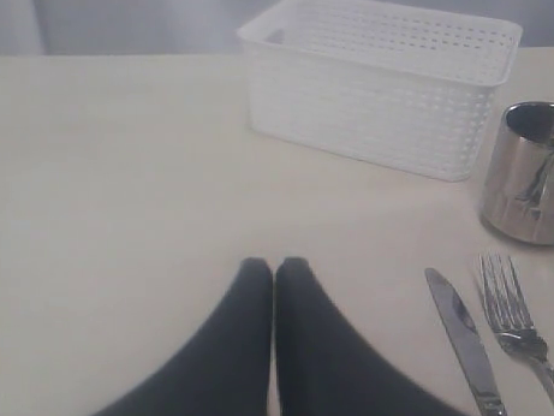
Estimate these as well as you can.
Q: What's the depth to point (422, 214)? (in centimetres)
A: It's about 44.5 cm away.
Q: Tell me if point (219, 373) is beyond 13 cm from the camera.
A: Nope
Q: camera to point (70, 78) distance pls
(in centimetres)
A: Looks like 62.5 cm.
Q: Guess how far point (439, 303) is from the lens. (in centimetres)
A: It's 37.2 cm away.
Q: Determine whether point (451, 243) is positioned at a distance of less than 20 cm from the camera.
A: Nope
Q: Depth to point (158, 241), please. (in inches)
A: The depth is 16.4 in.
